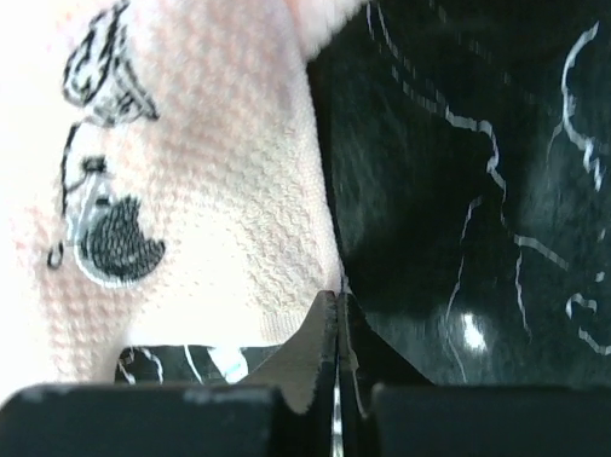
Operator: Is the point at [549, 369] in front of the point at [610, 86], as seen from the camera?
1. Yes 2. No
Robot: 2
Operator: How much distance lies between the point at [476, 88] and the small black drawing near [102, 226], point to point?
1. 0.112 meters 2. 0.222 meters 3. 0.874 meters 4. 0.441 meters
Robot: 1
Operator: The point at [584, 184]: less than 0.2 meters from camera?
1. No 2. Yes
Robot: 2
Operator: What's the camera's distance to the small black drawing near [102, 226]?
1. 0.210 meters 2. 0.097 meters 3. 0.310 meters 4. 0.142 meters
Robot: 4
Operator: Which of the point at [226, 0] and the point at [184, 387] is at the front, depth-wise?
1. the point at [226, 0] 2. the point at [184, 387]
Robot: 2
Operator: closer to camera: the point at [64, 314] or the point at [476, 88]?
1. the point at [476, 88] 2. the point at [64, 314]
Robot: 1
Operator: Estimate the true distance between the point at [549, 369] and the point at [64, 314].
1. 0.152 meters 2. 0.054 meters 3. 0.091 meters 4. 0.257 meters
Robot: 1
